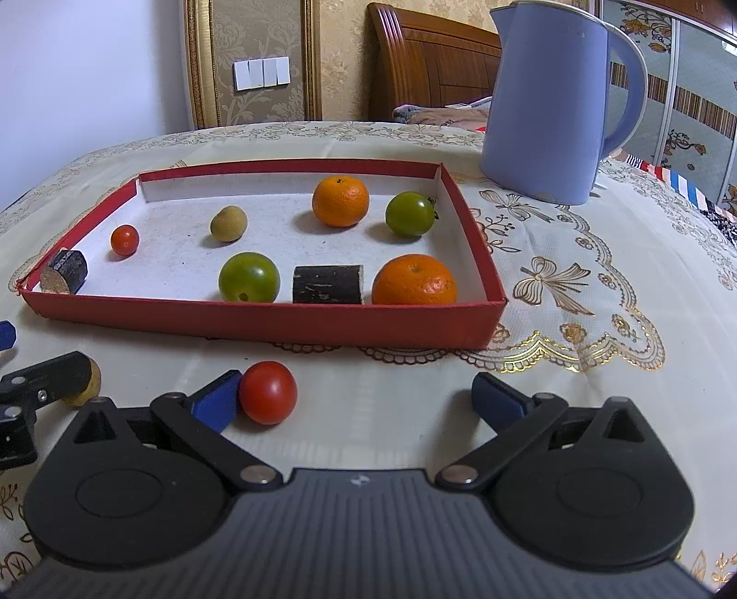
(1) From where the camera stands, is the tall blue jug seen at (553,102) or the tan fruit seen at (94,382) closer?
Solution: the tan fruit
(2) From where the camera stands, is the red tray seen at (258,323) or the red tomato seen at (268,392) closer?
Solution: the red tomato
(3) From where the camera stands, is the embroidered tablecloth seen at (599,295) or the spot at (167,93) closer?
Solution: the embroidered tablecloth seen at (599,295)
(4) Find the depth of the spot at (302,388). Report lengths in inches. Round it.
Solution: about 6 in
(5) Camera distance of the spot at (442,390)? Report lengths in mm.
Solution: about 153 mm
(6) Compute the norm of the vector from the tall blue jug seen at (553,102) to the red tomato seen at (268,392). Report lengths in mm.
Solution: about 368 mm
